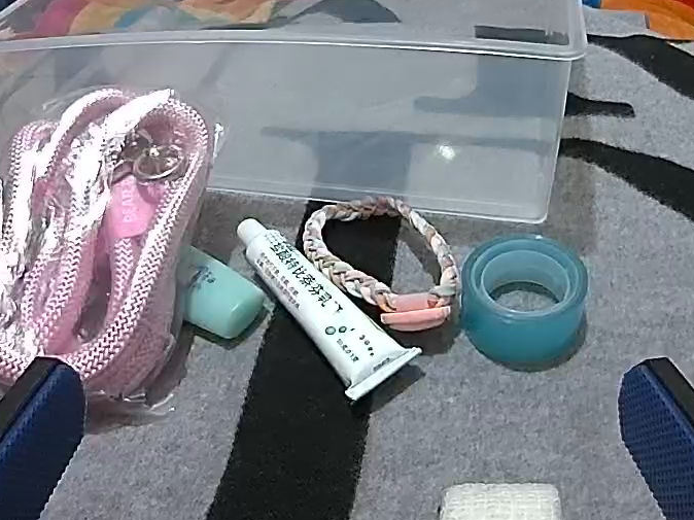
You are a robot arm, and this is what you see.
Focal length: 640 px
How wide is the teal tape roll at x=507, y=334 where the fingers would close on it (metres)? 0.04 metres
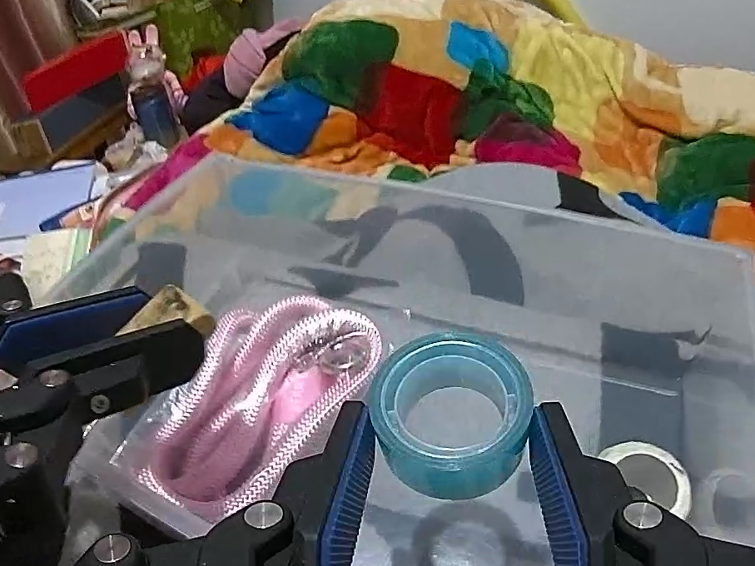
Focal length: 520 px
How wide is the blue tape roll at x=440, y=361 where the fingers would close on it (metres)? 0.04 metres
